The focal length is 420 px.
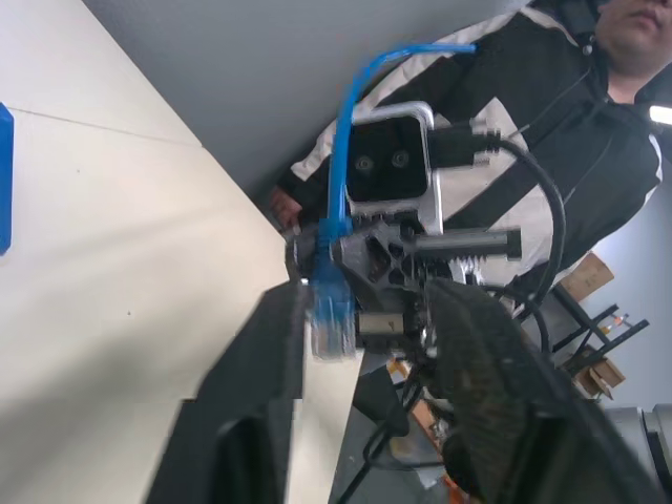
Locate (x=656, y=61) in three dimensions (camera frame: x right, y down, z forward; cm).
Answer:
(59.6, -35.9, 75.8)

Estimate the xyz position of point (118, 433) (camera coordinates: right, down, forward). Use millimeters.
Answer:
(-118, 97, 221)

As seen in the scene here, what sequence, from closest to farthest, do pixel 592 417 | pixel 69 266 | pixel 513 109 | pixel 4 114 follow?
1. pixel 592 417
2. pixel 4 114
3. pixel 69 266
4. pixel 513 109

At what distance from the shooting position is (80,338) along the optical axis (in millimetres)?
240

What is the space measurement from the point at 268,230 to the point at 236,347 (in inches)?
22.53

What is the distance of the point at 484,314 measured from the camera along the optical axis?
0.083 meters

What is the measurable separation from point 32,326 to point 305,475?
0.221 metres

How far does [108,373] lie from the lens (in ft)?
0.786

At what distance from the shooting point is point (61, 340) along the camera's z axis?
0.751 ft

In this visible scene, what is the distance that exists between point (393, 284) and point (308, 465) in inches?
10.07

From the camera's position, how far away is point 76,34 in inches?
20.34

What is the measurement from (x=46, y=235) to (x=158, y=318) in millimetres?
91

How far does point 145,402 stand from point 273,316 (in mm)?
209

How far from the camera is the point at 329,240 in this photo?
5.09 inches

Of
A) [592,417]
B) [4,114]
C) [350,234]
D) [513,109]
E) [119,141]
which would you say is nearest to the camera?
[592,417]

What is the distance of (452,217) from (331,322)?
701 mm

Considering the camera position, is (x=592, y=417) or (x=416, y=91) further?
(x=416, y=91)

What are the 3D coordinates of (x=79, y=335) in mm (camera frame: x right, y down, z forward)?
(-151, 48, 240)

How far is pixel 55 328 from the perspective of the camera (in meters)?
0.231

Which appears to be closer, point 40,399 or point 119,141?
point 40,399

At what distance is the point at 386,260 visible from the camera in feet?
0.464

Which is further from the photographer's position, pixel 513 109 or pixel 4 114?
pixel 513 109

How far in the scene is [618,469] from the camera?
6.5cm
